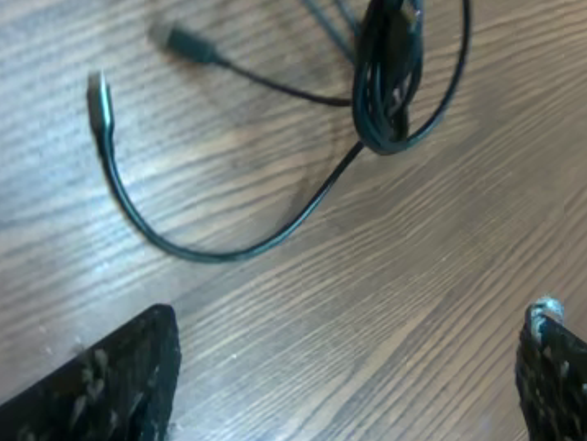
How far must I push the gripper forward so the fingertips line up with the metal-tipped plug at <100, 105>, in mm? Measured along the approach axis, the fingertips are short of the metal-tipped plug at <100, 105> by 187 millimeters.
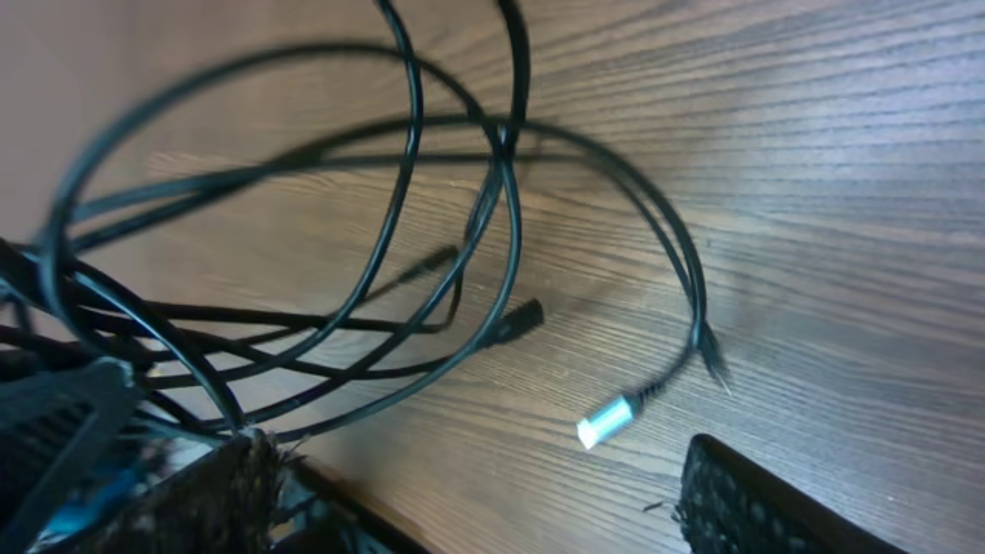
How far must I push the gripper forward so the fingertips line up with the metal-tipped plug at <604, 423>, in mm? Measured along the approach axis, the fingertips are short of the metal-tipped plug at <604, 423> by 210 millimeters.
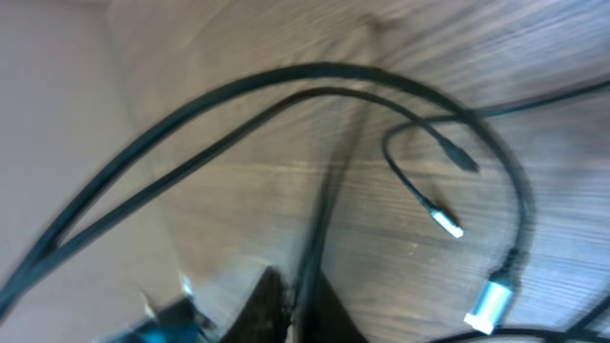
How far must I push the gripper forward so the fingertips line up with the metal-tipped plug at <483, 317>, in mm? Measured along the approach axis, the fingertips are short of the metal-tipped plug at <483, 317> by 117 millimeters.
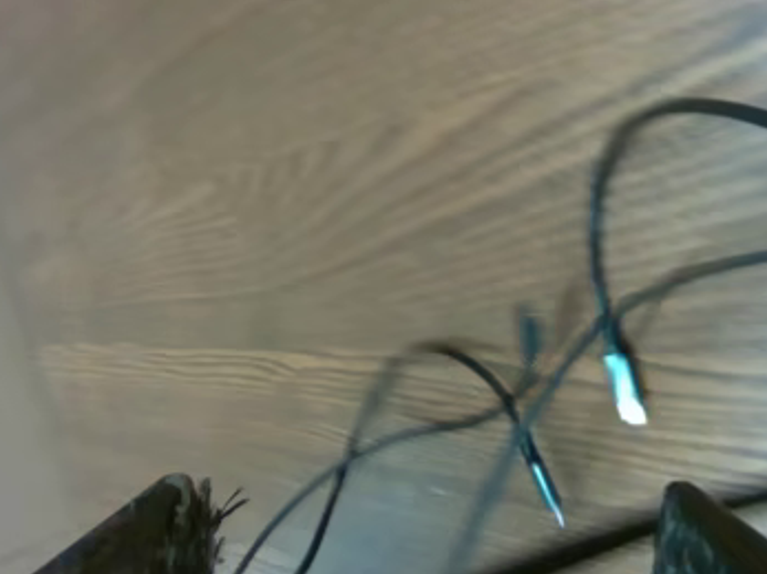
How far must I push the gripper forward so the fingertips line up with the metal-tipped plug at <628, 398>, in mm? Measured along the approach axis, the fingertips are short of the metal-tipped plug at <628, 398> by 180 millimeters.
